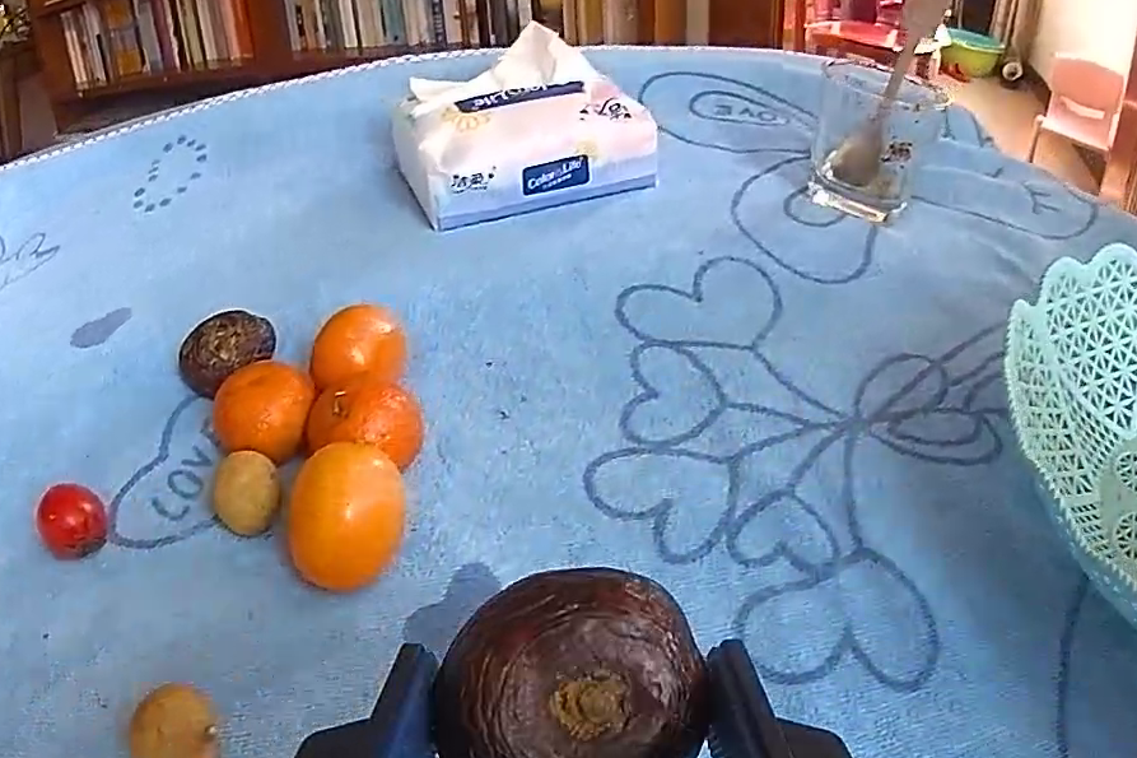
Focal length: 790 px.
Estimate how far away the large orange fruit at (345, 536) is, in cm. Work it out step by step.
True size ≈ 4.3 cm
Opposite edges: (345, 442), (345, 590)
Size in the image = 590 − 442 = 148 px
Distance from the camera = focal length × true size / size in the image = 790 × 4.3 / 148 = 23.0 cm
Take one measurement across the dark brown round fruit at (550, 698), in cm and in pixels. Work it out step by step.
True size ≈ 3.9 cm
Opposite edges: (436, 698), (704, 698)
Size in the image = 704 − 436 = 268 px
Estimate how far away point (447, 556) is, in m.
0.241
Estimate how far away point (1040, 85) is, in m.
3.350
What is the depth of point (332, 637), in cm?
21.9
